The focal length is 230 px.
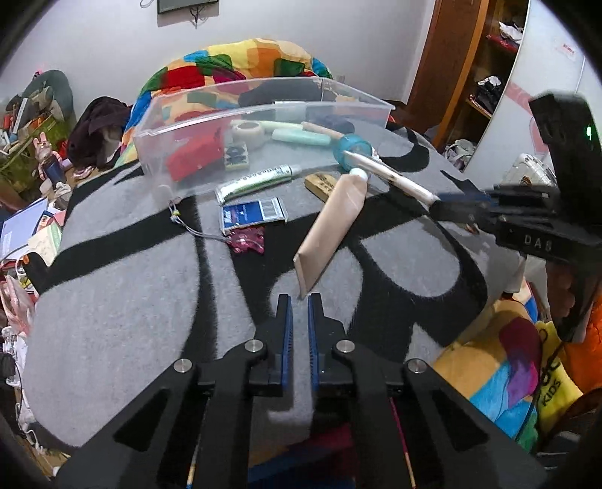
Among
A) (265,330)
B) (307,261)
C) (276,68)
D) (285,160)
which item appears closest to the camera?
(265,330)

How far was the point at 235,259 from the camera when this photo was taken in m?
0.15

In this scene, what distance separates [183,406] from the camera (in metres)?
0.05

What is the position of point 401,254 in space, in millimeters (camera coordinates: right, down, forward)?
(76, 8, 164)

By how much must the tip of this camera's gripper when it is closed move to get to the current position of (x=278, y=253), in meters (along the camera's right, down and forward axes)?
(-0.015, -0.027, 0.027)

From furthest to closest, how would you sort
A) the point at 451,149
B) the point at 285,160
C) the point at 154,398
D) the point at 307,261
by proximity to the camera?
the point at 451,149, the point at 285,160, the point at 307,261, the point at 154,398

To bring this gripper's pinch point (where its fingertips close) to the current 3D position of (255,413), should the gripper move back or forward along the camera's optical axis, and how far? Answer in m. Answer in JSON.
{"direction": "back", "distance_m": 0.041}

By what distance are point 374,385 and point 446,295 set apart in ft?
0.39

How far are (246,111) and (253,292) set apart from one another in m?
0.14

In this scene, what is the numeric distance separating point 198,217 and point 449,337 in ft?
0.68

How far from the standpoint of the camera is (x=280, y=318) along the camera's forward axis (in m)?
0.10

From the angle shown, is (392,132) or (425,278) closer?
(425,278)

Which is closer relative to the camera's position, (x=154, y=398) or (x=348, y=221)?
(x=154, y=398)

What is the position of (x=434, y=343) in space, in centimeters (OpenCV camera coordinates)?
(8.3, 6.3, 11.7)

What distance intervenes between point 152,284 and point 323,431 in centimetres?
13.9

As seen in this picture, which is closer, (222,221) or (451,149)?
(222,221)

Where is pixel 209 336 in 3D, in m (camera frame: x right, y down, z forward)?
(-0.051, 0.053, 0.115)

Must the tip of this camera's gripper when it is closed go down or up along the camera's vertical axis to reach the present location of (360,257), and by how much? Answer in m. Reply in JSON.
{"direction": "up", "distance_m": 0.025}

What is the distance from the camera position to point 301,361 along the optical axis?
0.363 feet

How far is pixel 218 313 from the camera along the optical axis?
0.12 m

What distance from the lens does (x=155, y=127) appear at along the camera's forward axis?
0.19 m

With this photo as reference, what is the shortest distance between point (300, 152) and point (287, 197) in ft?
0.17

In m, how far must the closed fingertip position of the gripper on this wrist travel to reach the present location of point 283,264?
0.03

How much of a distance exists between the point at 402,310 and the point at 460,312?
0.05m

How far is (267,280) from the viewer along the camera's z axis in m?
0.14

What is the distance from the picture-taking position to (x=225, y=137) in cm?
16.8

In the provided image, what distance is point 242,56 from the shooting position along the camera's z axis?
25.55 inches
